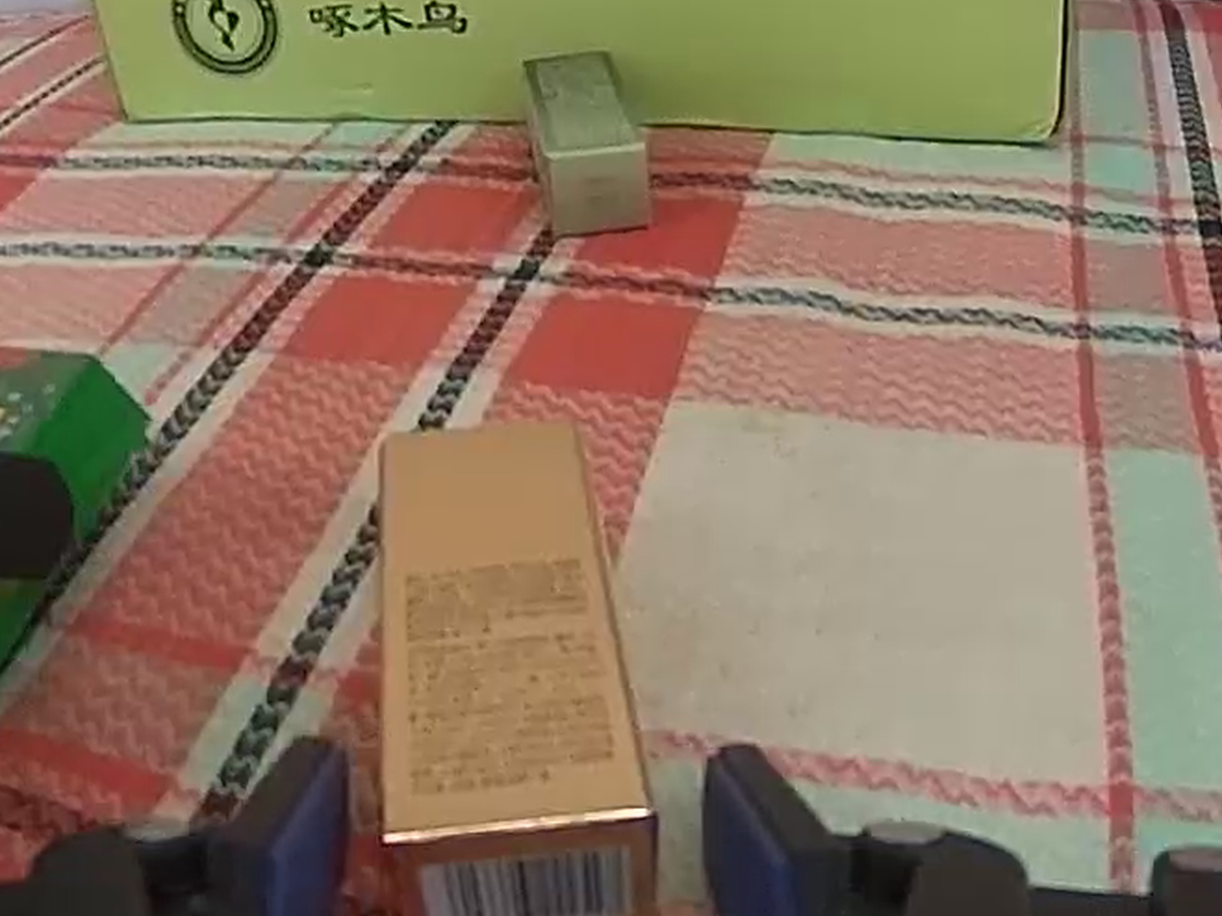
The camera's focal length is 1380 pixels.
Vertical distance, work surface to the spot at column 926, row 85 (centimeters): 1.8
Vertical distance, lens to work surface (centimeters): 14.3
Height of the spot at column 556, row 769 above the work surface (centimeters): 4.0
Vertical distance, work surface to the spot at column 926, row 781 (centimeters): 0.0
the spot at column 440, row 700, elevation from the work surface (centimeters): 4.0
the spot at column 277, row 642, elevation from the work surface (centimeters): 0.0
